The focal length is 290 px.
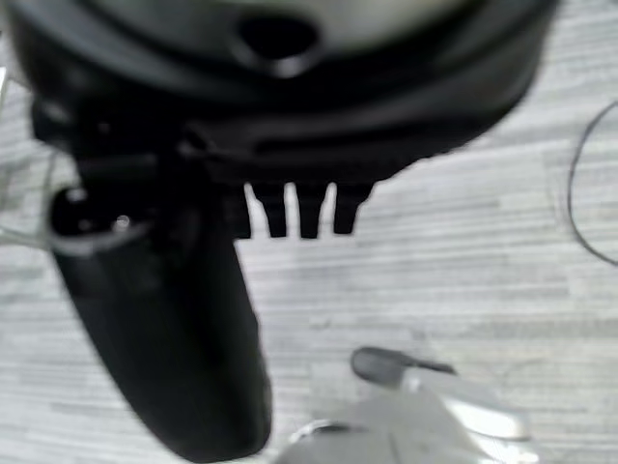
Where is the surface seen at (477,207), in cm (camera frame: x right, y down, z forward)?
(35.8, -7.3, 61.8)

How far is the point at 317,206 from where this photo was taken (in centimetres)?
12.7

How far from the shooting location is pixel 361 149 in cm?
6.1

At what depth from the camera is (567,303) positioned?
54.6 centimetres

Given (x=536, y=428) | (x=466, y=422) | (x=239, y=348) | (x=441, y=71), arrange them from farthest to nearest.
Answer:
(x=536, y=428)
(x=466, y=422)
(x=239, y=348)
(x=441, y=71)

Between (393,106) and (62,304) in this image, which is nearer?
(393,106)

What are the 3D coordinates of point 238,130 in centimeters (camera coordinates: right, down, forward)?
(-1.2, -2.0, 5.1)

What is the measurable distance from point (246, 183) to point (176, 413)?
0.063m

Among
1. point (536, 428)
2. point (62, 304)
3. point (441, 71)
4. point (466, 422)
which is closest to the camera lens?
point (441, 71)

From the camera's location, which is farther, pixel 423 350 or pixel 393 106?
pixel 423 350

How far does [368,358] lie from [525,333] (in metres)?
0.299

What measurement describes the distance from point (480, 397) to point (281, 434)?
46.4 centimetres

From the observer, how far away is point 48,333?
3.090 ft

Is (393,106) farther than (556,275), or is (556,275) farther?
(556,275)

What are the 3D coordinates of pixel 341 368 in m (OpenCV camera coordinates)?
(0.068, 0.260, 0.599)

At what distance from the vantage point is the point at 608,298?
1.740 feet

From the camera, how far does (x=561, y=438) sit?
510mm

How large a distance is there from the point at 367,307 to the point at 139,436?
656mm

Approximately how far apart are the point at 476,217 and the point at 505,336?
24.0cm

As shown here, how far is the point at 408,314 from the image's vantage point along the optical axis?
61.0 centimetres

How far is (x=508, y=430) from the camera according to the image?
26.2 cm

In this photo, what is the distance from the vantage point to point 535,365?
540 millimetres

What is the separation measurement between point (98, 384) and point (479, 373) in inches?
37.69
